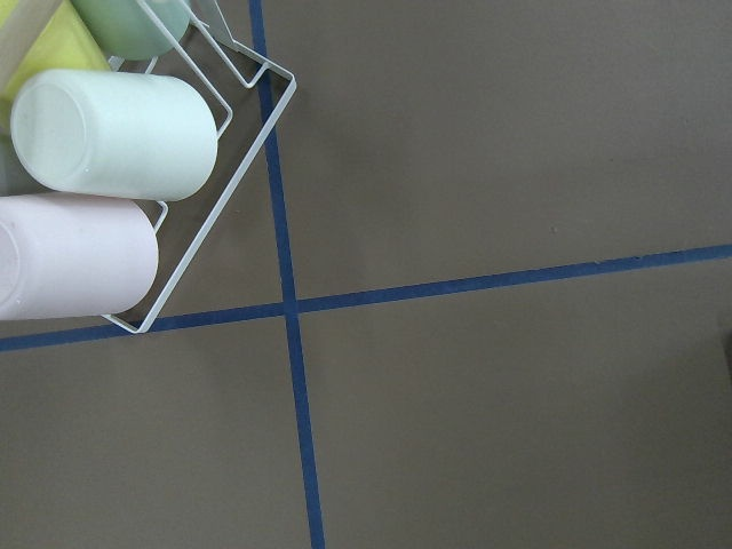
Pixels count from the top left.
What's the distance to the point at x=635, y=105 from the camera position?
The point at x=635, y=105 sits about 0.412 meters away.

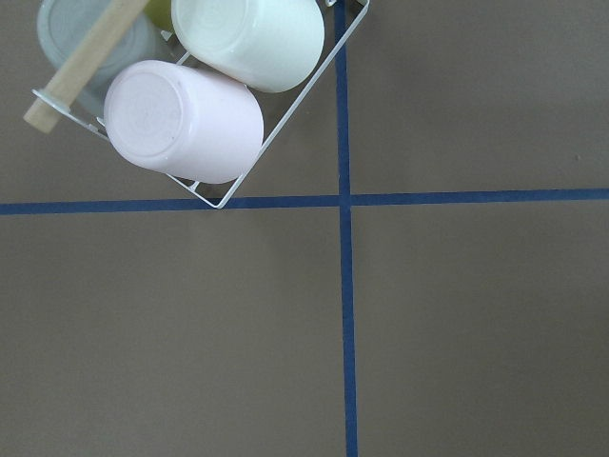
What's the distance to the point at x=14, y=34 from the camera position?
The point at x=14, y=34 sits about 0.401 meters away.

